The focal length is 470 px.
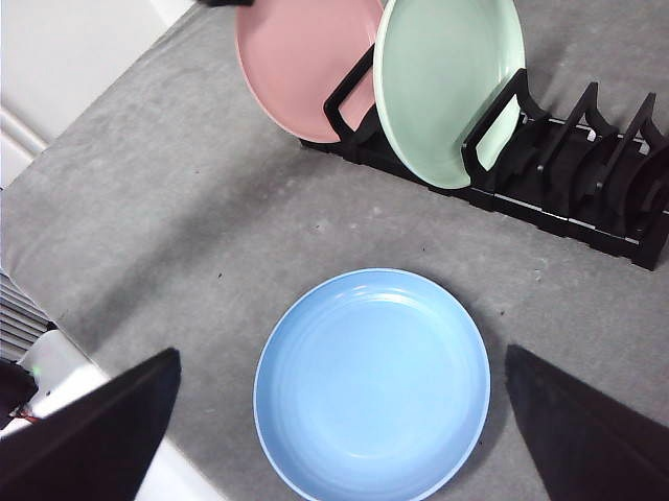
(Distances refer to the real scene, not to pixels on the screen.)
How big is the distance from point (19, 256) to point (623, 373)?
732mm

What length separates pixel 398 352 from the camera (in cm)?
40.5

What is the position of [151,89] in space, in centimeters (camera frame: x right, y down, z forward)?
(-31.6, -26.4, 78.1)

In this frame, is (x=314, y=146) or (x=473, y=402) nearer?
(x=473, y=402)

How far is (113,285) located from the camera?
0.57 metres

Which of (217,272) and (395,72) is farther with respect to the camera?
(217,272)

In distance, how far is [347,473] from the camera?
36.5cm

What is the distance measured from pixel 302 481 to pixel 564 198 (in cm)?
31.8

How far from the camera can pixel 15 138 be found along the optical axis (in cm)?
133.7

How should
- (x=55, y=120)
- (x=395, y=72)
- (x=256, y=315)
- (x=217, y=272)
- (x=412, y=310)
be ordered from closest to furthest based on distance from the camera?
(x=395, y=72) → (x=412, y=310) → (x=256, y=315) → (x=217, y=272) → (x=55, y=120)

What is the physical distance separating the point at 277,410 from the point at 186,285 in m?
0.20

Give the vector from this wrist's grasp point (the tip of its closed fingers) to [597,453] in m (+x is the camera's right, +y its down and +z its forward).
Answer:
(0.045, 0.007, -0.038)

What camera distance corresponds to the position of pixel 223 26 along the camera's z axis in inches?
31.98

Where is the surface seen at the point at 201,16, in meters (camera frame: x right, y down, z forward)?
(-0.257, -0.423, 0.860)

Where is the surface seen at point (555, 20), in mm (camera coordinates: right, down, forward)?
(254, -274, 566)

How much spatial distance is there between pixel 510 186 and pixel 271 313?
0.26 m

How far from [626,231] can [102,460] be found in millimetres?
404

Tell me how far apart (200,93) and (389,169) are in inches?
14.79

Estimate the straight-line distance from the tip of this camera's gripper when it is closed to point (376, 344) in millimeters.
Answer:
298

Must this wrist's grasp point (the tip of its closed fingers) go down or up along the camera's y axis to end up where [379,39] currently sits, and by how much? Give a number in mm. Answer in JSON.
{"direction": "up", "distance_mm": 191}

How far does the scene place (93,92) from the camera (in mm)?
1447

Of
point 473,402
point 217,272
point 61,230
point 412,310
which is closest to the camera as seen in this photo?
point 473,402

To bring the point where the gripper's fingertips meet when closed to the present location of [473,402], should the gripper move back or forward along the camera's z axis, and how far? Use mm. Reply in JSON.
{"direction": "forward", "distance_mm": 234}

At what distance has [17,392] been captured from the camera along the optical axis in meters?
0.50

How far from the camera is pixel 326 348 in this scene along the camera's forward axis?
0.43 m

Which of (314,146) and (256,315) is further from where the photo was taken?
(314,146)

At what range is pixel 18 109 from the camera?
1315 mm
